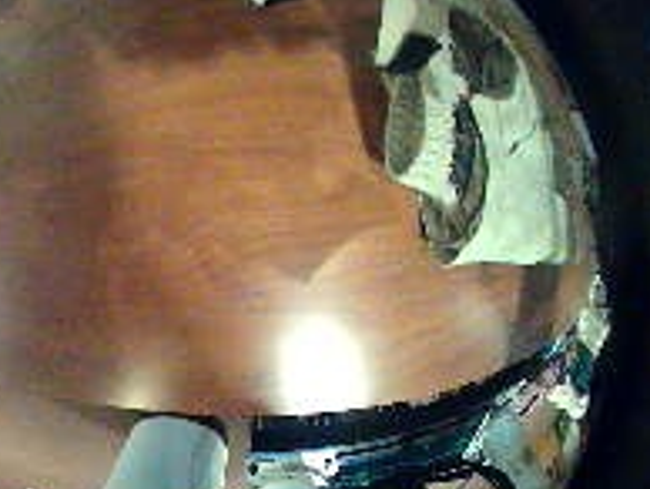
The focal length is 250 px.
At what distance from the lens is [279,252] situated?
179 millimetres

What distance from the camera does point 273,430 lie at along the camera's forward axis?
1.048 feet

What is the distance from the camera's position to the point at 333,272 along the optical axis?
0.640 feet

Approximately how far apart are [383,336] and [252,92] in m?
0.207

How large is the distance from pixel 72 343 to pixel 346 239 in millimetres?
253

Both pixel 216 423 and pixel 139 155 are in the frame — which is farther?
pixel 216 423

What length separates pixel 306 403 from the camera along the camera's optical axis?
21.3 centimetres

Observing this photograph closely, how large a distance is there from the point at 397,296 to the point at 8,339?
38.8 cm

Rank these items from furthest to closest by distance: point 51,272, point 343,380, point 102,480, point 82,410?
point 102,480
point 82,410
point 343,380
point 51,272

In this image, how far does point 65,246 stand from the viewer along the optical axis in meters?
0.121

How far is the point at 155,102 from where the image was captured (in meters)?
0.136

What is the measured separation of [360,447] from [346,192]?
34.2cm

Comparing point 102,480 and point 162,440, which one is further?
point 102,480

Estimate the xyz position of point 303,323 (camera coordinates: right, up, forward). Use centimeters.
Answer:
(-1.4, -5.9, 19.5)

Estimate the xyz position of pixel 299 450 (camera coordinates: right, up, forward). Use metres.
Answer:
(0.001, -0.268, 0.290)

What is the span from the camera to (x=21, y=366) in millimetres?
106

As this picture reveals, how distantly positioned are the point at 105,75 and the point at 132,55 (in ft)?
0.083

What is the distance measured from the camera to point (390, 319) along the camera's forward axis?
0.721ft

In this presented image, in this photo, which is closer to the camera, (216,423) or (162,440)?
(162,440)

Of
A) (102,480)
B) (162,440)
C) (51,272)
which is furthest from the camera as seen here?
(102,480)

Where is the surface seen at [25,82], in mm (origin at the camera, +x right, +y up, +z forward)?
(-209, 162, 87)

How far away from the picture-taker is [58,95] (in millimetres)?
104

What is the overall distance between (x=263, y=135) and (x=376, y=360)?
0.198 meters
